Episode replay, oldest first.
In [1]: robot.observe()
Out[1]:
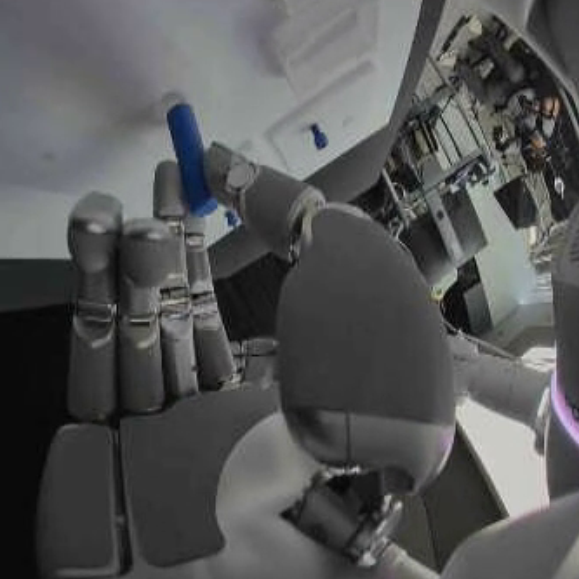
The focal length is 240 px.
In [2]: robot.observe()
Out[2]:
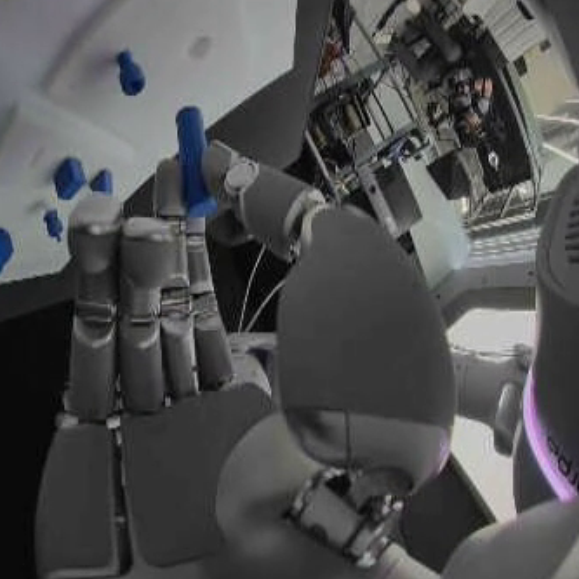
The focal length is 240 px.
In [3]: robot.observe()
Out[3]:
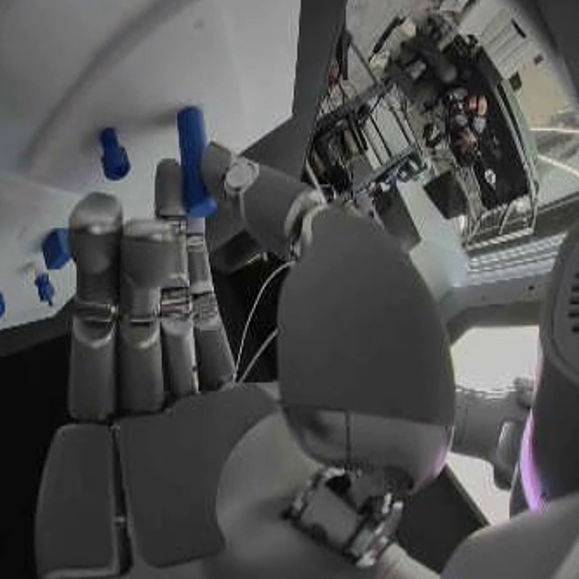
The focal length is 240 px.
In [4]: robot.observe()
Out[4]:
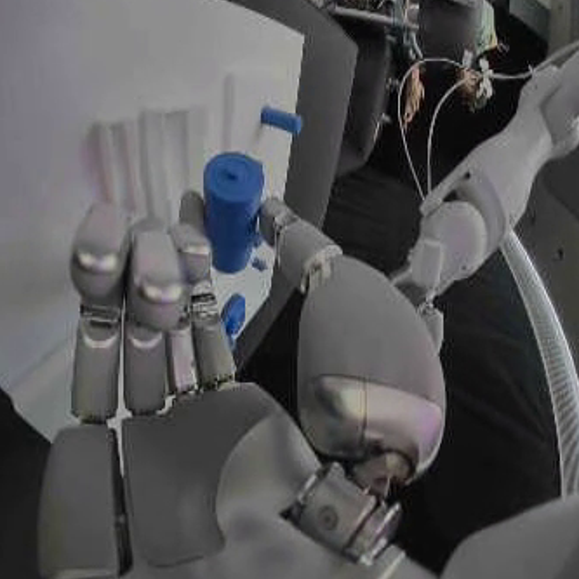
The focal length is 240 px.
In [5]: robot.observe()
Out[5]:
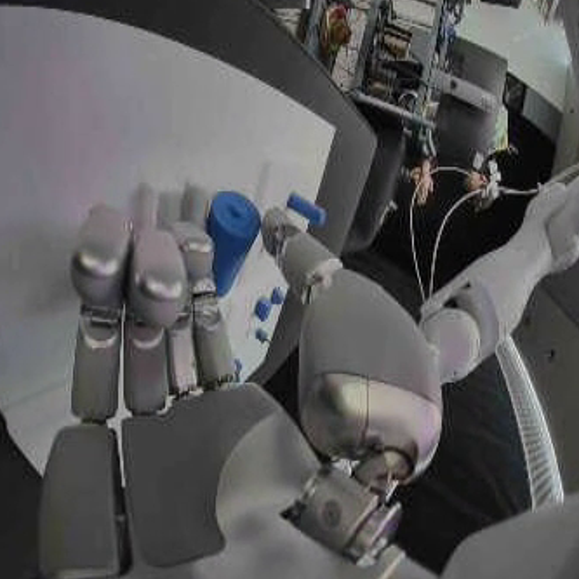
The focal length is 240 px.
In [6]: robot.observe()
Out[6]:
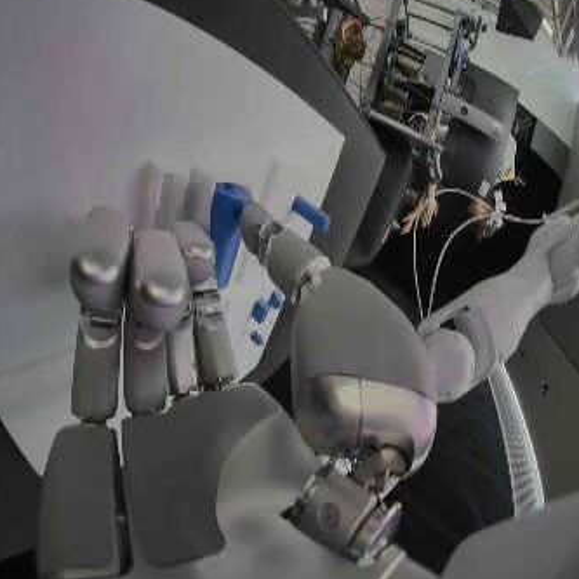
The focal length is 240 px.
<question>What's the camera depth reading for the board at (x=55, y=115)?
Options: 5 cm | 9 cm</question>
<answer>5 cm</answer>
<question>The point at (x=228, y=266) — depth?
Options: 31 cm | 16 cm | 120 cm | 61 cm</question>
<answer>16 cm</answer>
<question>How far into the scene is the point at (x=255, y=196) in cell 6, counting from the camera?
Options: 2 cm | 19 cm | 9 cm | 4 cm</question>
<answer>19 cm</answer>
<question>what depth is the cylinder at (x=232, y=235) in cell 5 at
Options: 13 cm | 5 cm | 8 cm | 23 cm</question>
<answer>13 cm</answer>
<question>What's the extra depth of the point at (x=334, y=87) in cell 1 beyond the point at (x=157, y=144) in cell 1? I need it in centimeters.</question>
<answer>4 cm</answer>
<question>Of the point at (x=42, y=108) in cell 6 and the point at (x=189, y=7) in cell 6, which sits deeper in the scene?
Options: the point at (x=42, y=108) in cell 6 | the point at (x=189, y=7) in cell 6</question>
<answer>the point at (x=189, y=7) in cell 6</answer>
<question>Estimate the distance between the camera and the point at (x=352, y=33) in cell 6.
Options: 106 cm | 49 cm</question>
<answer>106 cm</answer>
